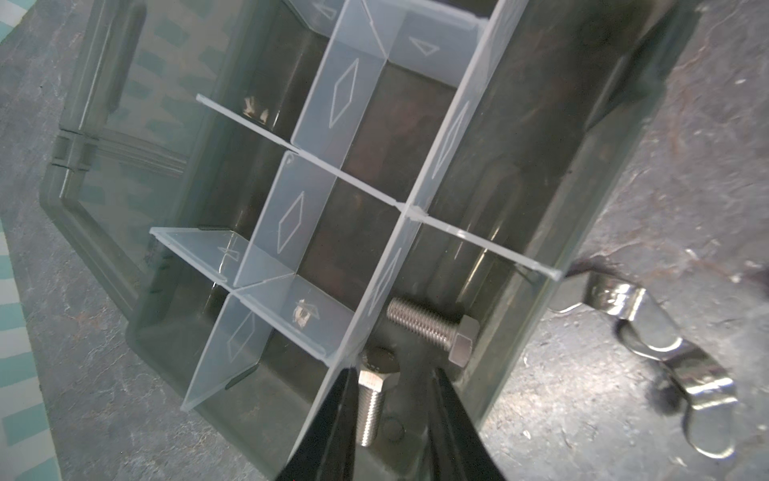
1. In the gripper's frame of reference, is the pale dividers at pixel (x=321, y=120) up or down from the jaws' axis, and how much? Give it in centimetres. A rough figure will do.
up by 7 centimetres
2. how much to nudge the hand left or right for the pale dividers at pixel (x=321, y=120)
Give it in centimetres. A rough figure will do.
left by 3 centimetres
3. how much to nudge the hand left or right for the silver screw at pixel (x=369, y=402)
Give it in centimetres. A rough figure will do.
left by 1 centimetre
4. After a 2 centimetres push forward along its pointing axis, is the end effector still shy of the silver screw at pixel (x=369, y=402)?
yes
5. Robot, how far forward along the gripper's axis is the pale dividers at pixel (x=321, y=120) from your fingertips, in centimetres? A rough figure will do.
about 8 centimetres
